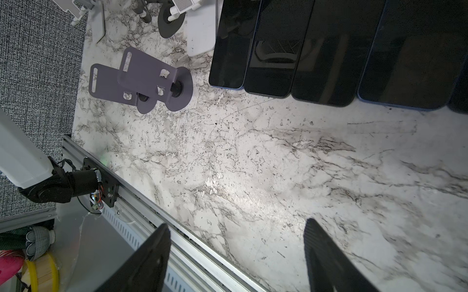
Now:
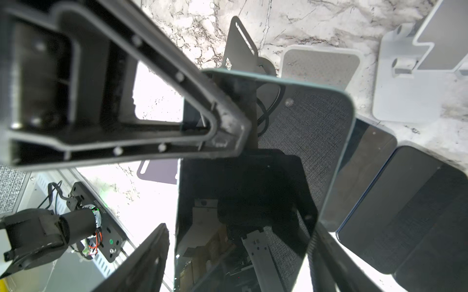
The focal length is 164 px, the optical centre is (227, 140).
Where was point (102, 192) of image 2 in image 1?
[101, 157]
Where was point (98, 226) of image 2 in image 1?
[99, 181]
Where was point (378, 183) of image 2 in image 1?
[260, 27]
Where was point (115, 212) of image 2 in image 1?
[110, 167]
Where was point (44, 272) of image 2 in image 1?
[76, 242]
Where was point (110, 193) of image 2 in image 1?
[105, 154]
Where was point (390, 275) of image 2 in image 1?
[291, 98]
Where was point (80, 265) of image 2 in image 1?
[97, 224]
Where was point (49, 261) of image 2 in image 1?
[59, 198]
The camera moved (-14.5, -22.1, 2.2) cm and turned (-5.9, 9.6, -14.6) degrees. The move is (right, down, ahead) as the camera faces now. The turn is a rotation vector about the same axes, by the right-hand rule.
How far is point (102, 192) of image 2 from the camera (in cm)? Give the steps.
In image 1: (101, 157)
Lens distortion: small
Without the rotation = (101, 157) rotated by (5.9, -9.6, 14.6) degrees = (52, 100)
Disparity in y = 100 - 192 = -92 px
Pixels from centre = 100 - 140 = -40 px
Depth = (focal length × move down - pixels from centre × move ahead) / disparity = (164 × (-22.1) - (-40) × 2.2) / (-92) = (-3624.4 - (-88)) / (-92) = -3536.4 / (-92) = 38.4 cm
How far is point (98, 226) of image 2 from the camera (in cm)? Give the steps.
In image 1: (99, 181)
Lens distortion: small
Without the rotation = (99, 181) rotated by (5.9, -9.6, 14.6) degrees = (44, 127)
Disparity in y = 127 - 226 = -99 px
Pixels from centre = 127 - 140 = -13 px
Depth = (focal length × move down - pixels from centre × move ahead) / disparity = (164 × (-22.1) - (-13) × 2.2) / (-99) = (-3624.4 - (-28.6)) / (-99) = -3595.8 / (-99) = 36.3 cm
